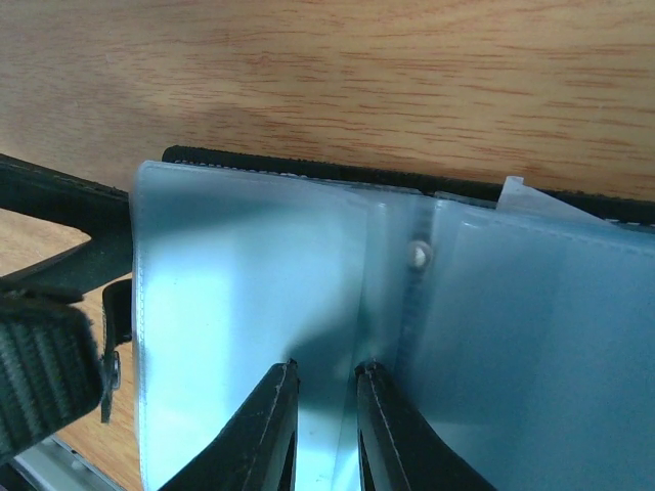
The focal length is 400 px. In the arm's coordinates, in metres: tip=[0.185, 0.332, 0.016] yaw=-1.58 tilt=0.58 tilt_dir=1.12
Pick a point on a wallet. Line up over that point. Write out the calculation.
Wallet: at (504, 307)
Going straight down, the gripper lands at: (327, 385)
Offset right in the image ≈ 0.037 m
Offset up in the image ≈ 0.028 m
Image right, in the arm's axes = (cos(yaw), sin(yaw)) = (cos(-1.58), sin(-1.58)) = (-0.009, -1.000)
Image up, in the arm's axes = (-sin(yaw), cos(yaw)) = (1.000, -0.009)
Move = offset right × image right + offset up × image up = 0.037 × (-0.009, -1.000) + 0.028 × (1.000, -0.009) = (0.028, -0.037) m
New position = tip + move = (0.185, 0.332) + (0.028, -0.037) = (0.213, 0.295) m
Length of the move = √(0.028² + (-0.037)²) = 0.046 m
Lined up before the move (within 0.02 m)? 0.046 ≥ 0.02, so no
